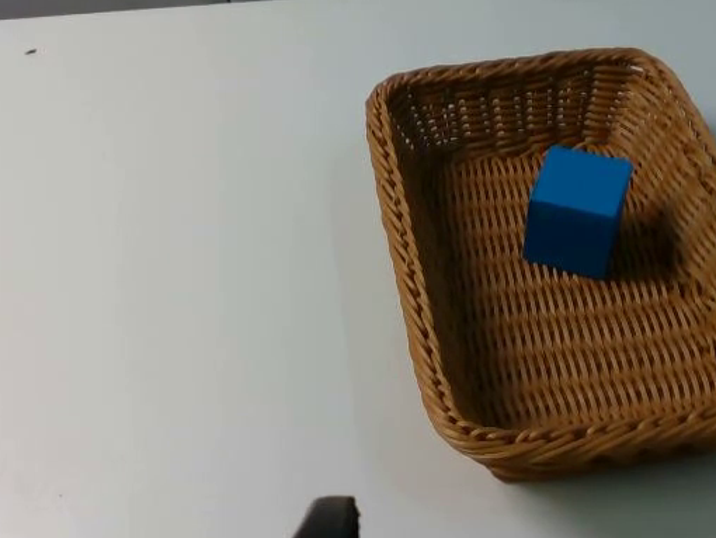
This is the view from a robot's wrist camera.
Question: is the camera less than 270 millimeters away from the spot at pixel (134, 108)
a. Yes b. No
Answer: b. No

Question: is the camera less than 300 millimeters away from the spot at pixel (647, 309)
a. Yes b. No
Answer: b. No

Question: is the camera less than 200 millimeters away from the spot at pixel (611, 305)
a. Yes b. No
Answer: b. No

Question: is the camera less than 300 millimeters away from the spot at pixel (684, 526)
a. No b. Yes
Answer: a. No

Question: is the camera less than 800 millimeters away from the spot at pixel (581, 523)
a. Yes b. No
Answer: a. Yes

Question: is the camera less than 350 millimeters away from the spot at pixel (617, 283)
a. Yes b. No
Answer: b. No

